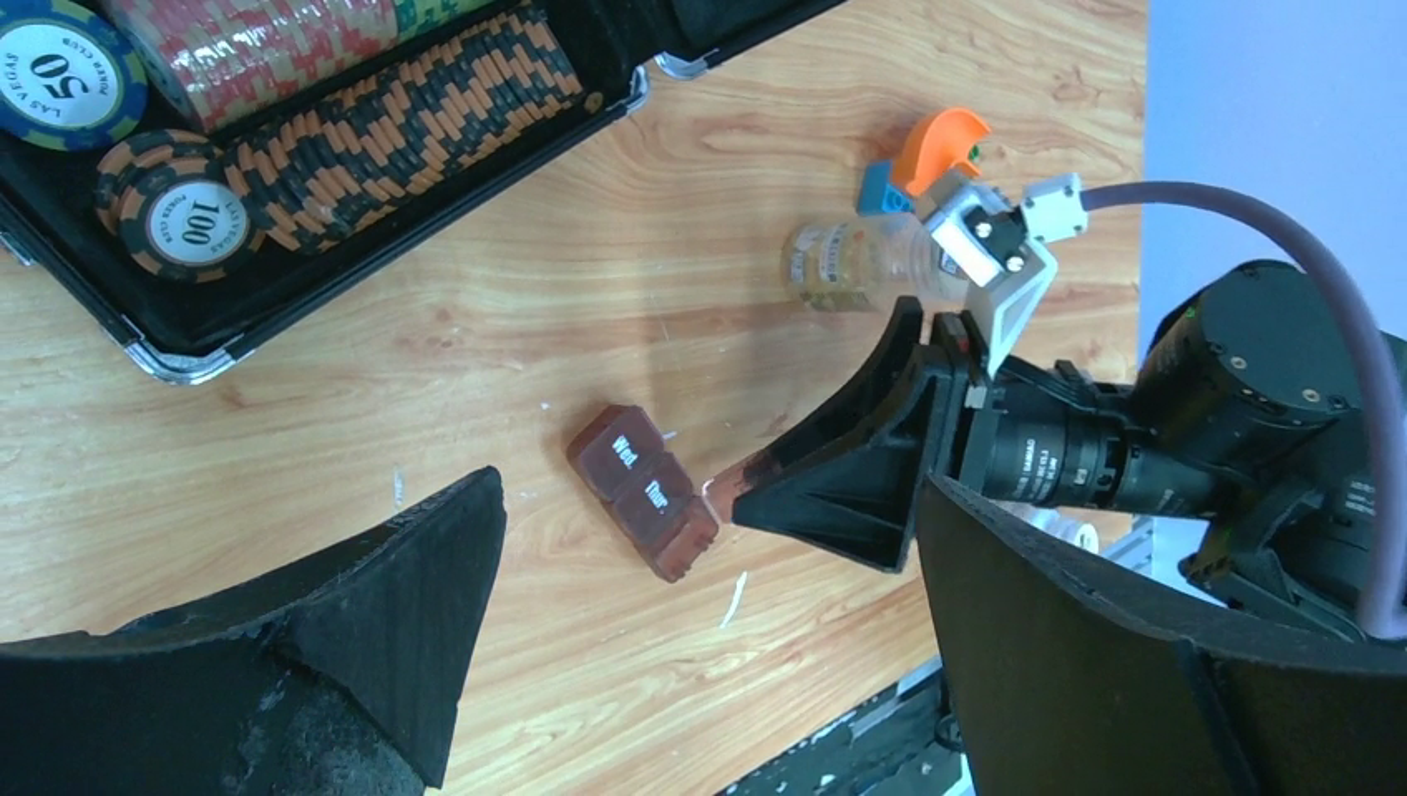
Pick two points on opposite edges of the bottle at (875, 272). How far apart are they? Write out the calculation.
Physical span ≈ 4.7 cm
Edges: (875, 216), (875, 310)
Span in the image = 310 - 216 = 94 px
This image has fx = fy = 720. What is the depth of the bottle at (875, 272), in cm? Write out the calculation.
Distance from the camera = focal length · physical span / span in the image = 720 · 4.7 / 94 = 36.0 cm
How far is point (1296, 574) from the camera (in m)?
0.270
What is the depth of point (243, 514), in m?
0.250
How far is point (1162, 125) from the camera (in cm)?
72.1
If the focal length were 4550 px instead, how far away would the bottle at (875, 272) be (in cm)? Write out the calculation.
Distance from the camera = focal length · physical span / span in the image = 4550 · 4.7 / 94 = 227.5 cm
